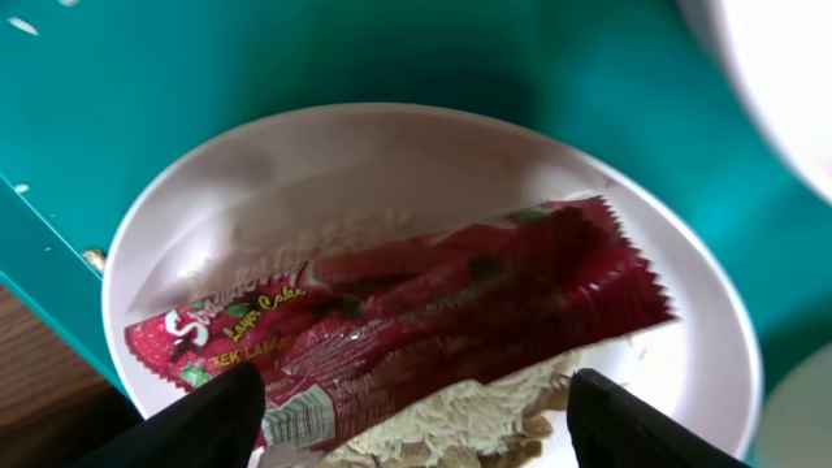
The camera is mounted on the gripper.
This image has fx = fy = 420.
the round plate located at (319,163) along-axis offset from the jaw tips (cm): 3
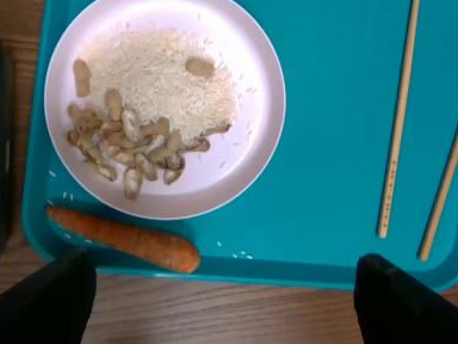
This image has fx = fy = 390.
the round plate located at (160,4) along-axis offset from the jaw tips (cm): 25
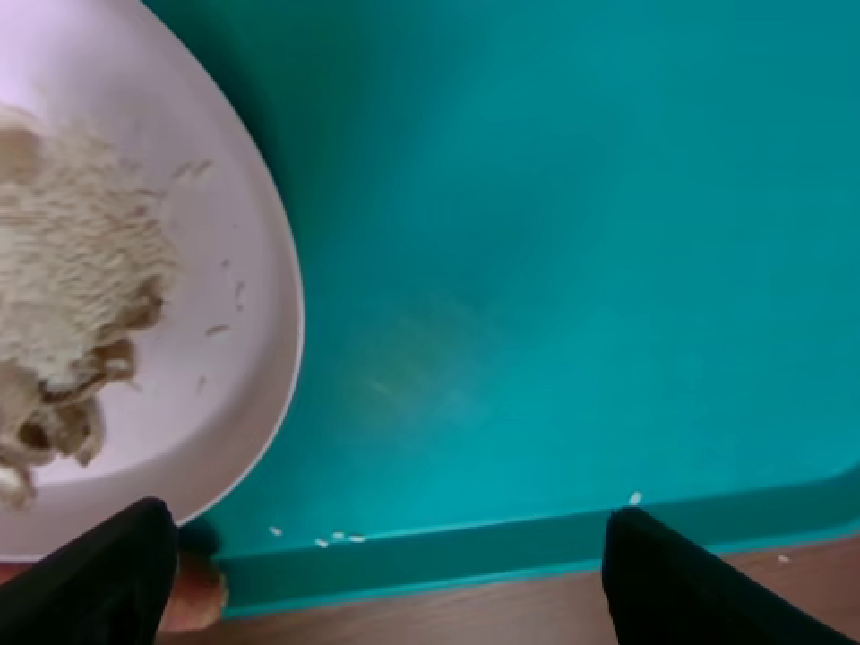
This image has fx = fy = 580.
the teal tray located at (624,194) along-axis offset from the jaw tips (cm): 10
